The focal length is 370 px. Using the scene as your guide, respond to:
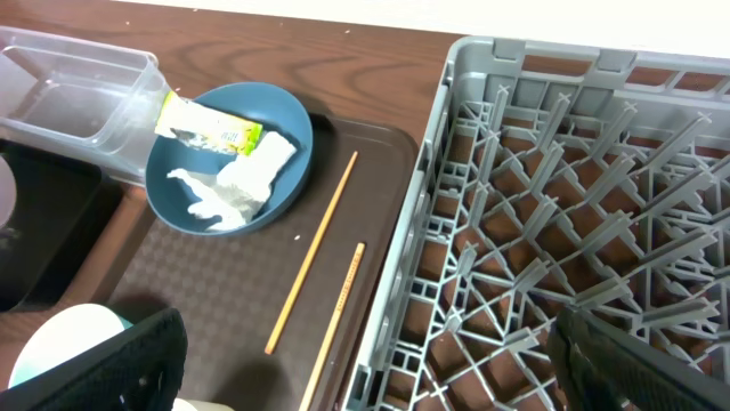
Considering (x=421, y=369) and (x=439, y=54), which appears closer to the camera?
(x=421, y=369)

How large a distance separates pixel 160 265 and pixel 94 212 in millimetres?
110

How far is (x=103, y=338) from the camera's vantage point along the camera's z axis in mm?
376

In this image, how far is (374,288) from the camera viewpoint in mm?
372

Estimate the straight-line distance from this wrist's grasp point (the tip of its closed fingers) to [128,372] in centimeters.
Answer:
5.1

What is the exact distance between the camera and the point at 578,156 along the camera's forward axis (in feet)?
1.29

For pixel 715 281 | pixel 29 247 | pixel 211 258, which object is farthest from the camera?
pixel 29 247

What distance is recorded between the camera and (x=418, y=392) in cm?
32.2

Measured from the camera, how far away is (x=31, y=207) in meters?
0.49

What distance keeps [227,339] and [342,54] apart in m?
0.40

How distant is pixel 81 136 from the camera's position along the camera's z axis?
0.53 m

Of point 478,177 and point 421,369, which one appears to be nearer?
point 421,369

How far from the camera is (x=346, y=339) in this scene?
0.35 m

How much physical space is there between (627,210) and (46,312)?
0.64 m

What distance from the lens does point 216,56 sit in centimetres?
56.7

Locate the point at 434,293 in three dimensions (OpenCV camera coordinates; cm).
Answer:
(7.0, 8.7, 35.7)

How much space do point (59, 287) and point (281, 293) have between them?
0.27m

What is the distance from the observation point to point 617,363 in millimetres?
71

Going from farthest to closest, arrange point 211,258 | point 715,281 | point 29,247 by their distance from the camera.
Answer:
point 29,247
point 211,258
point 715,281

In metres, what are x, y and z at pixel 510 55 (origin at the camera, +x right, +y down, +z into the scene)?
(0.150, -0.149, 0.370)

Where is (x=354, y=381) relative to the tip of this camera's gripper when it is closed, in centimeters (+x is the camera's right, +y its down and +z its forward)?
(-0.5, 8.7, 15.8)

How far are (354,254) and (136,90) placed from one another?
0.30 metres

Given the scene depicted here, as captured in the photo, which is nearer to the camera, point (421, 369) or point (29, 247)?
point (421, 369)

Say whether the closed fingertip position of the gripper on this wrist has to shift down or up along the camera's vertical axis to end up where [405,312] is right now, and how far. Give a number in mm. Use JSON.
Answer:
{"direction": "down", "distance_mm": 70}

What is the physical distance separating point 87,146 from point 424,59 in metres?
0.42

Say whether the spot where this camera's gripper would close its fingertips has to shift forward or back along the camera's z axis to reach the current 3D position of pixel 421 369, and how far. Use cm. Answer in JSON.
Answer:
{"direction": "forward", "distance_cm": 23.0}

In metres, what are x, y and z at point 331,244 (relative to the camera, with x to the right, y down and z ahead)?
(-0.033, 0.044, 0.401)
